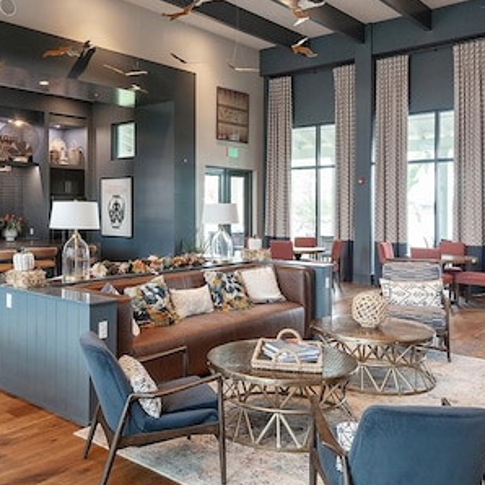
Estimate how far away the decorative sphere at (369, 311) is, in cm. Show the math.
Opposite edges: (369, 290), (369, 328)
Real size ≈ 30.7 cm
Size in pixels = 328 - 290 = 38 px
Focal length ≈ 560 px
Depth = focal length × real size / size in pixels = 560 × 30.7 / 38 = 452.4 cm
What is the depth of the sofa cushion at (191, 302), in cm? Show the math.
Opposite edges: (172, 304), (210, 295)
Real size ≈ 36.0 cm
Size in pixels = √((210 - 172)² + (304 - 295)²) = 39 px
Depth = focal length × real size / size in pixels = 560 × 36.0 / 39 = 516.9 cm
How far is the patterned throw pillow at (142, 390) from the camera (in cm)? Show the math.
Opposite edges: (124, 354), (158, 418)
Real size ≈ 38.1 cm
Size in pixels = √((158 - 124)² + (418 - 354)²) = 72 px
Depth = focal length × real size / size in pixels = 560 × 38.1 / 72 = 296.3 cm
